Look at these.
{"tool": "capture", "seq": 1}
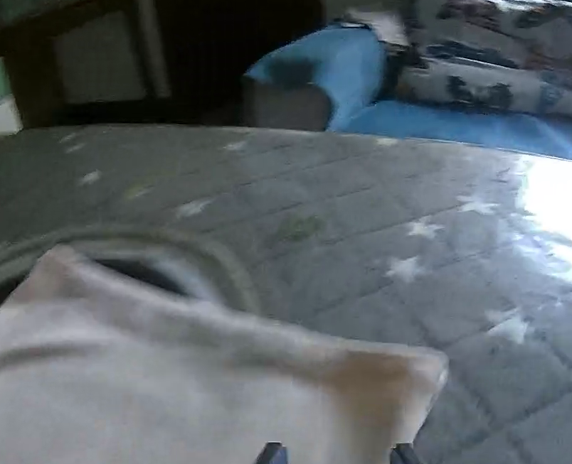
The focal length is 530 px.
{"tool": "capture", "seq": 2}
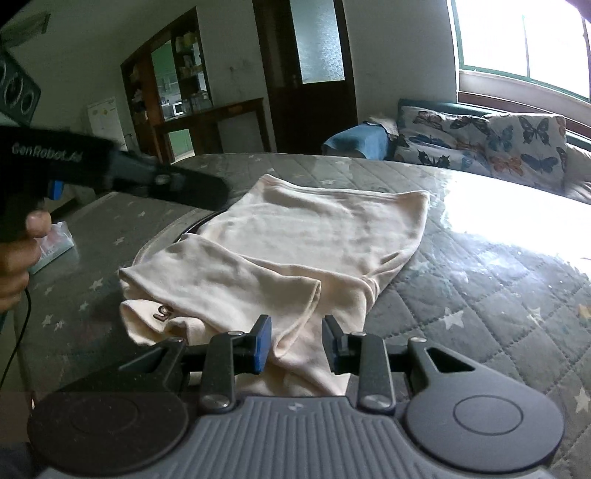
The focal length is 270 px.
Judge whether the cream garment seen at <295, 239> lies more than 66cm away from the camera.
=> No
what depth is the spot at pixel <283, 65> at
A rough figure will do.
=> Approx. 218cm
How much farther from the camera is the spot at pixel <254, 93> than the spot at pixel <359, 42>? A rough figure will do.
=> Approx. 76cm
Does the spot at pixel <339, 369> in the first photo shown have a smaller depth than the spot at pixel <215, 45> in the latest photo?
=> Yes
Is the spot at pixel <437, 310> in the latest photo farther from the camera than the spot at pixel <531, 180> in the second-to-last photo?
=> No
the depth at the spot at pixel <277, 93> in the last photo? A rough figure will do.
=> Approx. 227cm
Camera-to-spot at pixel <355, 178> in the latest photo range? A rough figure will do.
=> Approx. 47cm
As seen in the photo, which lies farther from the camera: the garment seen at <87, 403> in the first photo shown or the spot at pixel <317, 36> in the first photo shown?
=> The spot at pixel <317, 36> in the first photo shown
